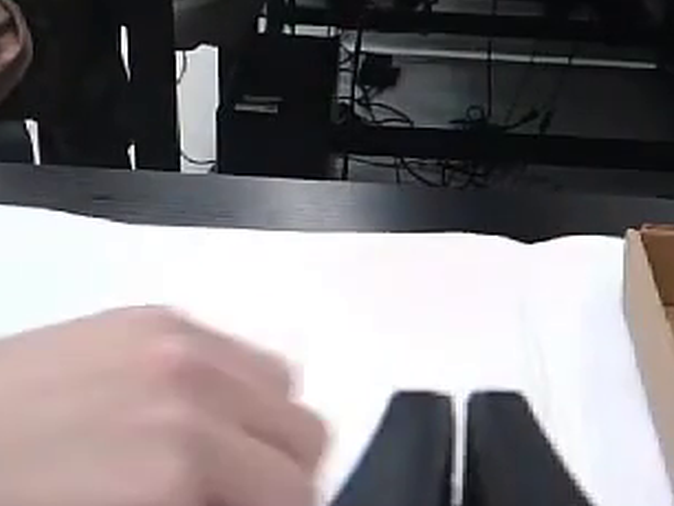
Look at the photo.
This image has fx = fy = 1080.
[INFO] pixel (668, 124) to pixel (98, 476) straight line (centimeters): 232.3
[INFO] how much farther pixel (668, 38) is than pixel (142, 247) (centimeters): 239.0
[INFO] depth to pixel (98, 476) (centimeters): 24.5
